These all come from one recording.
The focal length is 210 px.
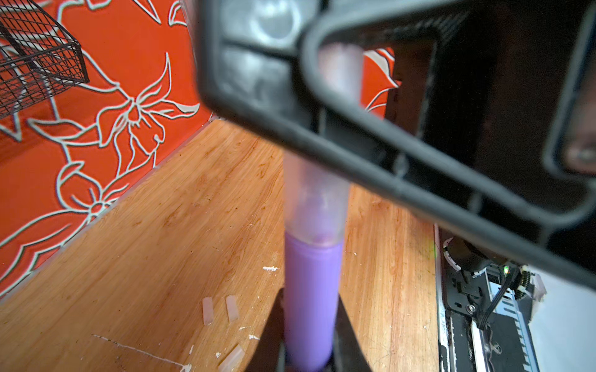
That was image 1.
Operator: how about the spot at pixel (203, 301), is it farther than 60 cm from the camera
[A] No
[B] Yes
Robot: A
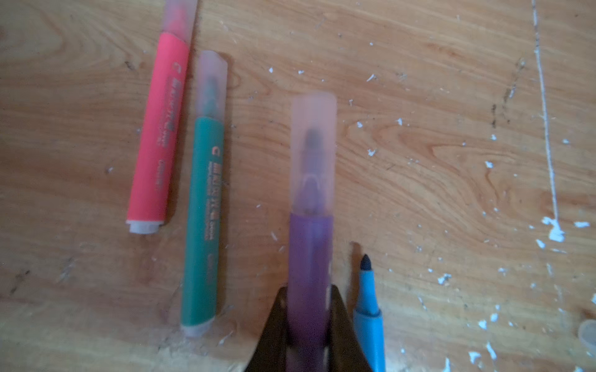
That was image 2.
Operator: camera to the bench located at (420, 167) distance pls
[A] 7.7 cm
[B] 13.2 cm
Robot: B
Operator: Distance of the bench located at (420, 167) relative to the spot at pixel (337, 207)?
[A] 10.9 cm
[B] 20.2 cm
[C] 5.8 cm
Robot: C
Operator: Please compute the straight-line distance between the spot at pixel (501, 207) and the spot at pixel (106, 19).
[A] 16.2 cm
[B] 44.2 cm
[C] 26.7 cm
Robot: C
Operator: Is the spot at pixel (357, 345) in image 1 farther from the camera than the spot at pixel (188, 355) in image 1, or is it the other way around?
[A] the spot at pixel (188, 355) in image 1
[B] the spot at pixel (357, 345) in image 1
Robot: A
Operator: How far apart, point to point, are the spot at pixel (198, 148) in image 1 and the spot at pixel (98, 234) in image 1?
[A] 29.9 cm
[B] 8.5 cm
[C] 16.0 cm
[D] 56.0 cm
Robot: A
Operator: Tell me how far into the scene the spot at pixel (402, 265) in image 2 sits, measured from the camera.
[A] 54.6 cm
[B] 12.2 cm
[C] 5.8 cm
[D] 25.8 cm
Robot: B
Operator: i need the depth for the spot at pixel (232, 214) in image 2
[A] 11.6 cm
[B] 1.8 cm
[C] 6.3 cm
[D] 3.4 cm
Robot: A
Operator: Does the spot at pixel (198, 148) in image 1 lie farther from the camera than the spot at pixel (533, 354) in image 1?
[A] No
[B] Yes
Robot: B
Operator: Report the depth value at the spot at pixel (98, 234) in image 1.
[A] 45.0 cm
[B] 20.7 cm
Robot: A
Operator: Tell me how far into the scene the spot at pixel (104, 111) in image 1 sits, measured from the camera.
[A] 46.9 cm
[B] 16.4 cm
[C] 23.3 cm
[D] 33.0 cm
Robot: A
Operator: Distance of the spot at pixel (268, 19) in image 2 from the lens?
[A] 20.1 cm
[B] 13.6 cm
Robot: B
